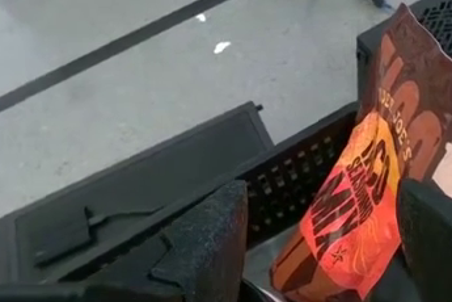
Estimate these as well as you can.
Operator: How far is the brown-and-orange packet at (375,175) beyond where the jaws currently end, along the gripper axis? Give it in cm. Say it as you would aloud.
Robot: Four centimetres.
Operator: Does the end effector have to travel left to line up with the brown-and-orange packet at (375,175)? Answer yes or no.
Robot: No.
